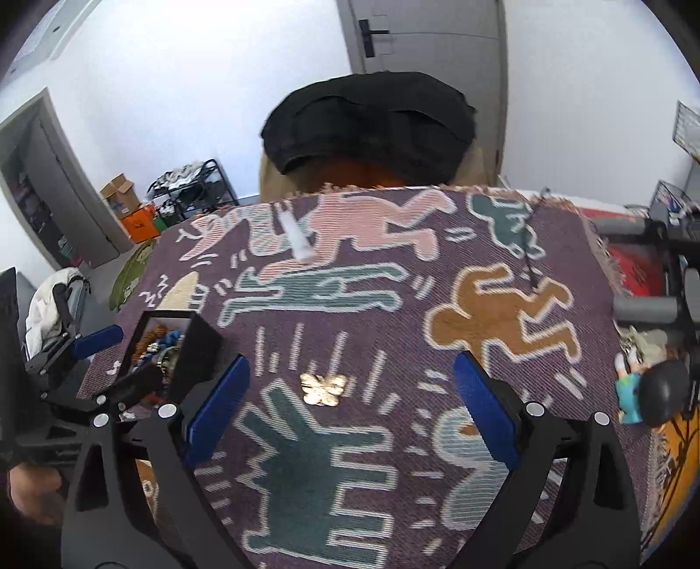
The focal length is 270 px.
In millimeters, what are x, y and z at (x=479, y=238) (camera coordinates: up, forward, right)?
(54, 321, 169)

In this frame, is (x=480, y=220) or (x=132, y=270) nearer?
(x=480, y=220)

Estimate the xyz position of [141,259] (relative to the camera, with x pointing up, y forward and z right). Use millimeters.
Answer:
(190, 1884, -1889)

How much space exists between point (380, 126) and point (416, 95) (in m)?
0.11

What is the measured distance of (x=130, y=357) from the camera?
0.23 metres

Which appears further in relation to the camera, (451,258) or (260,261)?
(260,261)

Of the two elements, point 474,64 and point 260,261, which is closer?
point 260,261

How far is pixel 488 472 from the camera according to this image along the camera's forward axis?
0.16 meters

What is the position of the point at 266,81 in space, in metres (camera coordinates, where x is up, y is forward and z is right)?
(1.159, 1.199, -0.489)

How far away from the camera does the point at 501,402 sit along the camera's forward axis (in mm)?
72

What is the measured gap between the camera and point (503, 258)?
29.7cm

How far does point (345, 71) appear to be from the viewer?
45.46 inches

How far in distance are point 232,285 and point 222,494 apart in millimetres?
270

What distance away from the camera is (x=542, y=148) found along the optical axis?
913 mm

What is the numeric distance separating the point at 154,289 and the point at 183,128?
1694mm

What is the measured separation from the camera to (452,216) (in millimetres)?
350

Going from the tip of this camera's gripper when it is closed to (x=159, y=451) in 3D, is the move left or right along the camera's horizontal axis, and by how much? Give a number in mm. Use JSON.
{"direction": "left", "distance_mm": 54}

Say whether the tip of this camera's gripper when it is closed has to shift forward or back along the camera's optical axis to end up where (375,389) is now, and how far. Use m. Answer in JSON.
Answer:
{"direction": "forward", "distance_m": 0.102}

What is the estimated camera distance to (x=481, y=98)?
116.5cm

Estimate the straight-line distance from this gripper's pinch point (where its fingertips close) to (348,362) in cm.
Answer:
13.2

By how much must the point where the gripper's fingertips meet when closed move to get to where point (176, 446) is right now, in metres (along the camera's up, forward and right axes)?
(-0.011, -0.075, -0.051)

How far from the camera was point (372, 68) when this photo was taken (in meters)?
1.13

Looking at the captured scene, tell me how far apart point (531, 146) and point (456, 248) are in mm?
1240

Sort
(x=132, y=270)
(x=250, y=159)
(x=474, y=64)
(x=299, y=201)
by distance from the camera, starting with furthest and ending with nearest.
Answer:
(x=132, y=270), (x=250, y=159), (x=474, y=64), (x=299, y=201)

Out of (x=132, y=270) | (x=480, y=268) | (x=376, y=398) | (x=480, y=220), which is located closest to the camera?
(x=376, y=398)

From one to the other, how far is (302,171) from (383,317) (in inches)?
15.70

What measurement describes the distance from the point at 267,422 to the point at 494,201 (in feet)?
1.33
